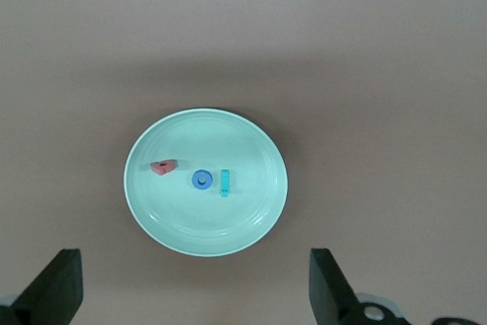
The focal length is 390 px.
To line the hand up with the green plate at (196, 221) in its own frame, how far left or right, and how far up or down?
Left by 0.022 metres and down by 0.110 metres.

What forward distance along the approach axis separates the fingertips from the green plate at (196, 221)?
0.326 metres.

